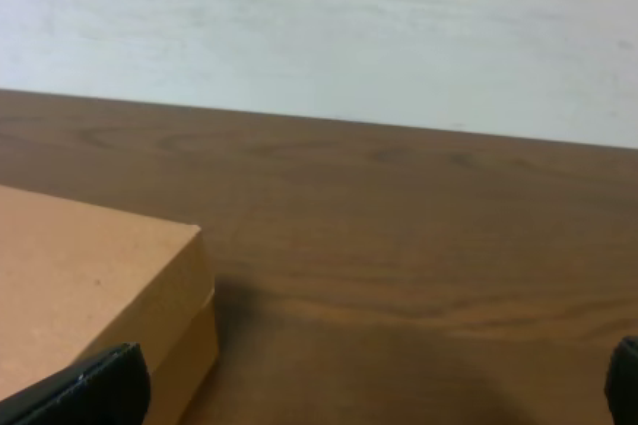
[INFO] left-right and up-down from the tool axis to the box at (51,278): 5.4 inches to the left / 1.6 inches down.
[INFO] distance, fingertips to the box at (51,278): 6.8 inches.
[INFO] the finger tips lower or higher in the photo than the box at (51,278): Lower.
